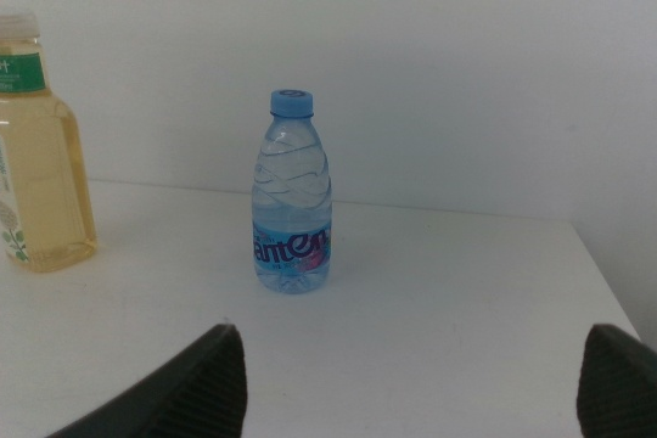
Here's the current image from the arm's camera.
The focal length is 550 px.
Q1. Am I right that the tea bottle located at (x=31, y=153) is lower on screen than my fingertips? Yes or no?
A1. no

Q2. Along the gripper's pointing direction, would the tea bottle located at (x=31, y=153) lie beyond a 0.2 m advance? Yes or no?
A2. yes

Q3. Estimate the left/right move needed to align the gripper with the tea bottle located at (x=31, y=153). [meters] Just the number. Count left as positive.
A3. 0.277

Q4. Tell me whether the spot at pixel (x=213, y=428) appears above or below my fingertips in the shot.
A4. below

